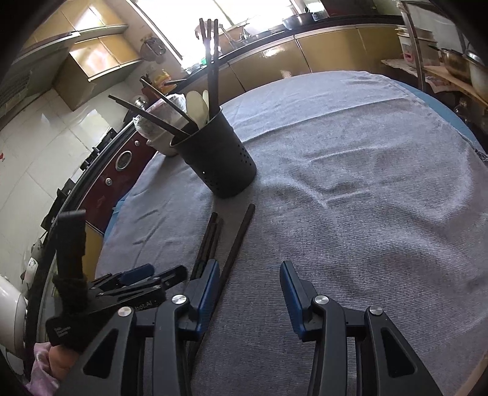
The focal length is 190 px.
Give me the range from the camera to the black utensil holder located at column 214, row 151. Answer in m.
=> 0.202
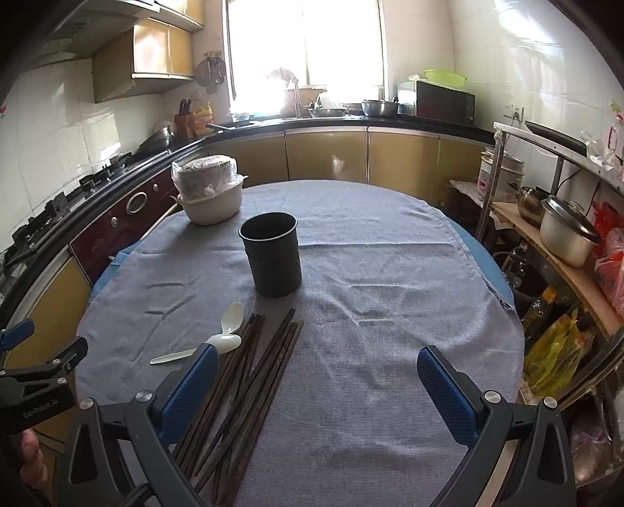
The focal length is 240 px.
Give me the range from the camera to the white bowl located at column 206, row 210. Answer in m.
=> 0.511
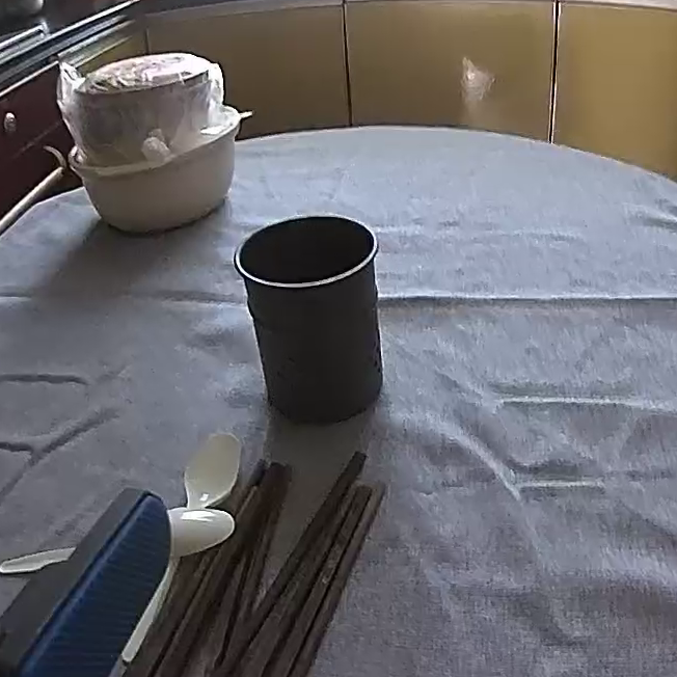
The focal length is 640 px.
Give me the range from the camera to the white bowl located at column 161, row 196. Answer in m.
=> 0.558
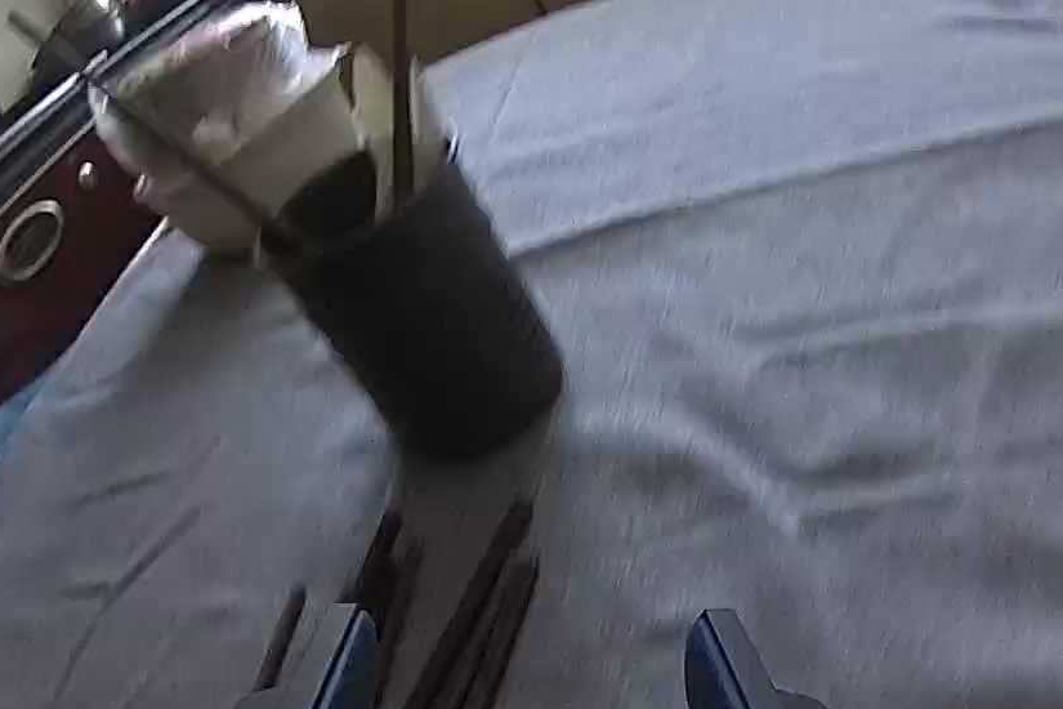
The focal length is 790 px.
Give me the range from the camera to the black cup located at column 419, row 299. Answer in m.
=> 0.249
